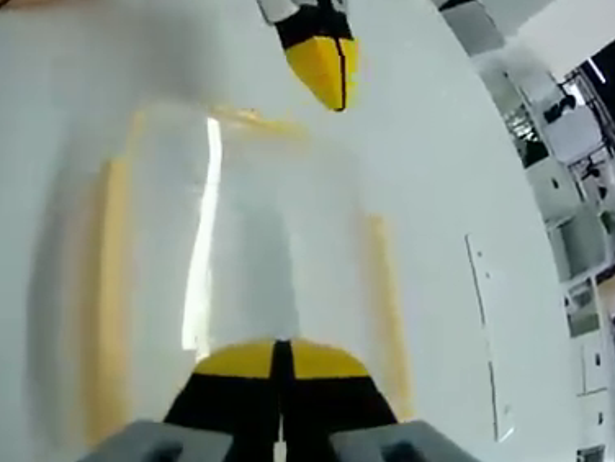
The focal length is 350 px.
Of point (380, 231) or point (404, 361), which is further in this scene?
point (380, 231)

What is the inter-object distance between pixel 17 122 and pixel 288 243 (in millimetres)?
207

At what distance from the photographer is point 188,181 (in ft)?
0.713

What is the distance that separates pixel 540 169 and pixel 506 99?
109.9 cm

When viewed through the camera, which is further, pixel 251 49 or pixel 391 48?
pixel 391 48

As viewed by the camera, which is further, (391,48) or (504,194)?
(504,194)

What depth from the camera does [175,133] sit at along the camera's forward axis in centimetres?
22.2

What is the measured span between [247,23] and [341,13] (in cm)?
16.5

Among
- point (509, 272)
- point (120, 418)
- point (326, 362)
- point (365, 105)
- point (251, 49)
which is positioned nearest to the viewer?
point (326, 362)

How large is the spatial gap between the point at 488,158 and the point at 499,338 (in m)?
0.413

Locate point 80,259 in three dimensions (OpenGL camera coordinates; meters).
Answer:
(-0.122, -0.019, -0.158)

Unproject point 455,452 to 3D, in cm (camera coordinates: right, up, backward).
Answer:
(3.0, -4.4, -5.3)

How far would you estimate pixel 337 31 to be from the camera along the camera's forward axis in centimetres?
20.0

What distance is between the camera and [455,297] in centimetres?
37.5

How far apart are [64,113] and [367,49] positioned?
451mm

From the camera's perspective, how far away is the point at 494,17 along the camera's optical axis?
213.0 centimetres

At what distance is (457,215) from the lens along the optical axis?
0.449 m

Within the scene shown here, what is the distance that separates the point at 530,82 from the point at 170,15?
2.718 metres

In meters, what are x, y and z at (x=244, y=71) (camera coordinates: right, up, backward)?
(-0.057, 0.146, -0.289)

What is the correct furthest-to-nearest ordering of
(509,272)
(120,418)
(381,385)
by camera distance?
1. (509,272)
2. (381,385)
3. (120,418)

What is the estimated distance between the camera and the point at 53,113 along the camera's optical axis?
0.546 ft

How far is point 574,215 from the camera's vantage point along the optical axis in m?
1.659

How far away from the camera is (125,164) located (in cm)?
19.2
